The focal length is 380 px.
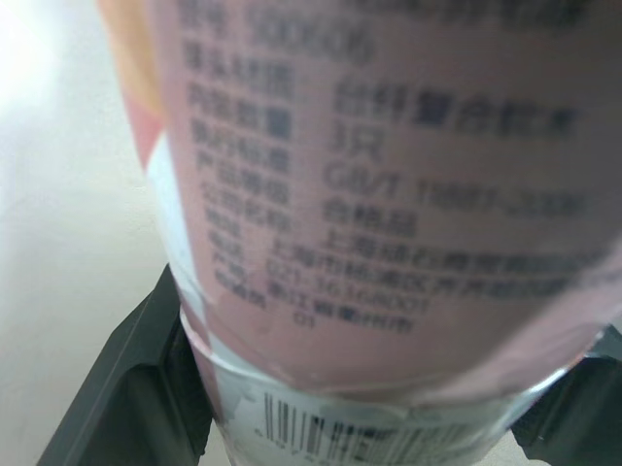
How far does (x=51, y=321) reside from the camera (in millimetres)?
104

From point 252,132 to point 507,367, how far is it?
1.90 inches

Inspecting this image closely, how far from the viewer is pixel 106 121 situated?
12.4cm

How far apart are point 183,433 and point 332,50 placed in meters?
0.063

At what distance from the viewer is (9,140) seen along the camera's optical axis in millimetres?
123

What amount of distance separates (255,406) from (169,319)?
1.9 cm

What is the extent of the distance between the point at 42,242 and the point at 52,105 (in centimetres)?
4.8

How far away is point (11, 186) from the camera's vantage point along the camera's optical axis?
118 mm

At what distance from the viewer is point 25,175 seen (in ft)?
0.391

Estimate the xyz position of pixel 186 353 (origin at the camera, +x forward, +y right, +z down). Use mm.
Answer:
(61, -20, 19)

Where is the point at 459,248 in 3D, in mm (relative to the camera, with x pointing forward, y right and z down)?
(44, 17, 2)

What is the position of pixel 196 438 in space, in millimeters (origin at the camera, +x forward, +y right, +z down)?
(68, -21, 37)

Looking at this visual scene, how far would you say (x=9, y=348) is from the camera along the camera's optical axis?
0.102 metres

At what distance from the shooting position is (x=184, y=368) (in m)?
0.061

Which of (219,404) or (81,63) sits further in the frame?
(81,63)

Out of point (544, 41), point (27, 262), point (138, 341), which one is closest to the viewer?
point (544, 41)

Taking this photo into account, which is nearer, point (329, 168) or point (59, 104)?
point (329, 168)

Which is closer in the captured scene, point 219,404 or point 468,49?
point 468,49

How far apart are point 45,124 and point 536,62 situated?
0.466 ft

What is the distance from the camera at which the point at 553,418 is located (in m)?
0.062

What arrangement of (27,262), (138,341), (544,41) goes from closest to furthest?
1. (544,41)
2. (138,341)
3. (27,262)

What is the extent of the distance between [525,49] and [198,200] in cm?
3.9

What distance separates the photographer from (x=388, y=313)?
0.048m
